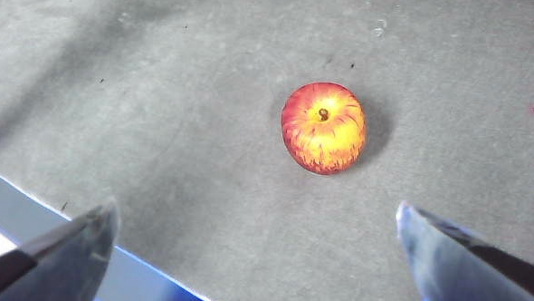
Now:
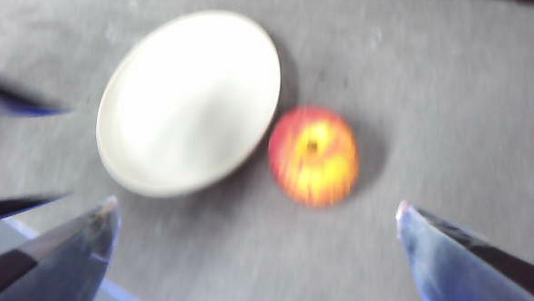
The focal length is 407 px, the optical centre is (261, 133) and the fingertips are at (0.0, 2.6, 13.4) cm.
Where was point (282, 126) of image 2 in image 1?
[295, 96]
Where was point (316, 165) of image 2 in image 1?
[327, 132]
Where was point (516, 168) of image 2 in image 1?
[512, 141]
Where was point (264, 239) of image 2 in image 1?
[274, 204]
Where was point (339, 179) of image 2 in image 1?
[348, 146]
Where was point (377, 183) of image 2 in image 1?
[382, 152]
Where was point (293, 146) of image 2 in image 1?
[306, 114]
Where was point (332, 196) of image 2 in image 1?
[341, 161]
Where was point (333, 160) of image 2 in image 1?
[343, 127]
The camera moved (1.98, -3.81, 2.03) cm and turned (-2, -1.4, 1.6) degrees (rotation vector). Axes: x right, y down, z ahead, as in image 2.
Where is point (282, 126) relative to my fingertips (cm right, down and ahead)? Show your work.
In image 1: (295, 96)
Lens distortion: small
Corrected for the turn = (295, 96) rotated by (2, 1.4, -1.6) degrees = (304, 80)
Parallax in y = 80 - 126 = -46 px
Pixels from centre = 80 - 133 = -53 px
Depth = (focal length * move down - pixels from centre * move ahead) / parallax = (407 * (-3.81) - (-53) * 2.03) / (-46) = (-1550.67 - (-107.59)) / (-46) = -1443.08 / (-46) = 31.4 cm
Right of the camera = (x - centre x) * depth / focal length = (282 - 261) * 31.4 / 407 = 1.6 cm
Down from the camera = (y - centre y) * depth / focal length = (126 - 133) * 31.4 / 407 = -0.5 cm
Offset = (right, down, depth) - fingertips = (1.6, -0.5, 31.4) - (0.0, 2.6, 13.4) = (1.6, -3.1, 18.0) cm
Between the fingers? no
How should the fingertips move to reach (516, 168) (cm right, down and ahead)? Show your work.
In image 1: (512, 141)
Lens distortion: small
Corrected for the turn = (512, 141) rotated by (2, 1.4, -1.6) degrees = (526, 120)
Parallax in y = 120 - 168 = -48 px
Pixels from centre = 120 - 133 = -13 px
Depth = (focal length * move down - pixels from centre * move ahead) / parallax = (407 * (-3.81) - (-13) * 2.03) / (-48) = (-1550.67 - (-26.39)) / (-48) = -1524.28 / (-48) = 31.8 cm
Right of the camera ~ 19.8 cm
Down from the camera ~ 2.7 cm
Offset = (right, down, depth) - fingertips = (19.8, 2.7, 31.8) - (0.0, 2.6, 13.4) = (19.8, 0.1, 18.4) cm
Between the fingers? no
